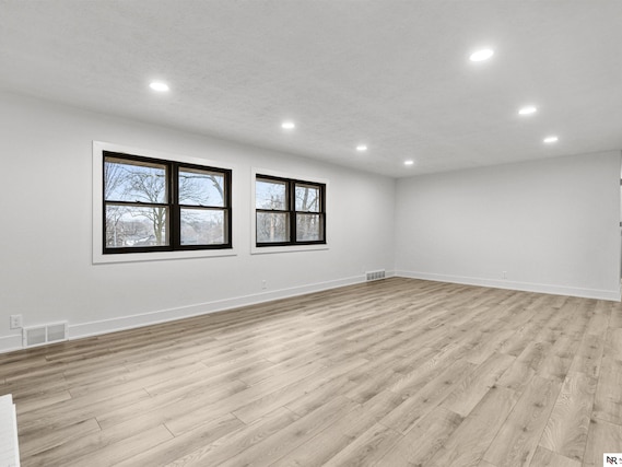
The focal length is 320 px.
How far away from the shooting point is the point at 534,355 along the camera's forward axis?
3098mm

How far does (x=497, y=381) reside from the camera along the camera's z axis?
258 centimetres

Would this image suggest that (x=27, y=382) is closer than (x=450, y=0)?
No

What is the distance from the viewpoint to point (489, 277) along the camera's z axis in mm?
6955

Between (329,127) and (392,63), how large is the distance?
173cm

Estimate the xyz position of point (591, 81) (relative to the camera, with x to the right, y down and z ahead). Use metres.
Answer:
(2.59, -1.40, 2.99)

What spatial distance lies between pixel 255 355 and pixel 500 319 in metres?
3.34

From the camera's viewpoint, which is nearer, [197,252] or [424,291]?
[197,252]

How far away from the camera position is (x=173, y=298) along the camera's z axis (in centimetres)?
431

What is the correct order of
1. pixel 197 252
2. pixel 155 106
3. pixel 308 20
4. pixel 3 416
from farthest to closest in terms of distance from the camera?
pixel 197 252, pixel 155 106, pixel 308 20, pixel 3 416

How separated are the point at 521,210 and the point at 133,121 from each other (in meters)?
7.05

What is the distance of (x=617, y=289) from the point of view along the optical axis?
5.51m

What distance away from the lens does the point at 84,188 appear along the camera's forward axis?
3618 mm

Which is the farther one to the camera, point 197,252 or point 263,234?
point 263,234

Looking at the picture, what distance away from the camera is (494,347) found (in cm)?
332

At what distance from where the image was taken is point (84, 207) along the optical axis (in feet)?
11.9

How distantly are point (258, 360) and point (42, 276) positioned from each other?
2510mm

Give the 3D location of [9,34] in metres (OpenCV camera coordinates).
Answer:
(-2.14, -1.41, 2.23)

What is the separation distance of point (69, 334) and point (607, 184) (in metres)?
8.35

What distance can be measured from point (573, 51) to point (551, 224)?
467 centimetres

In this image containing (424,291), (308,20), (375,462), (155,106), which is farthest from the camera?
(424,291)

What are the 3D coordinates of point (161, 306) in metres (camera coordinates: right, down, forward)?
(-1.98, 0.97, 4.19)

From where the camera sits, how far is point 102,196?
12.2 feet
